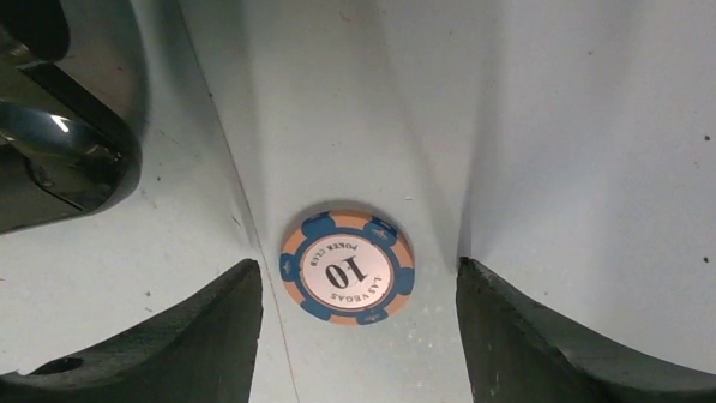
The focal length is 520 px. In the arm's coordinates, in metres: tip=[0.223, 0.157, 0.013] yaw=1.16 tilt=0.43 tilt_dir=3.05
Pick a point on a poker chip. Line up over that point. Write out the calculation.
Poker chip: at (347, 266)
Going straight down, the gripper lands at: (360, 265)
Offset right in the image: about -0.004 m
Offset up in the image: about -0.001 m
Image right, in the arm's axes = (cos(yaw), sin(yaw)) = (cos(1.16), sin(1.16)) = (0.399, 0.917)
Image up, in the arm's axes = (-sin(yaw), cos(yaw)) = (-0.917, 0.399)
Move = offset right * image right + offset up * image up = -0.004 * (0.399, 0.917) + (-0.001) * (-0.917, 0.399) = (-0.001, -0.004) m
New position = tip + move = (0.223, 0.157) + (-0.001, -0.004) = (0.222, 0.153) m
Distance to move = sqrt((-0.001)^2 + (-0.004)^2) = 0.004 m
Lined up already (within 0.02 m)? 0.004 < 0.02, so yes
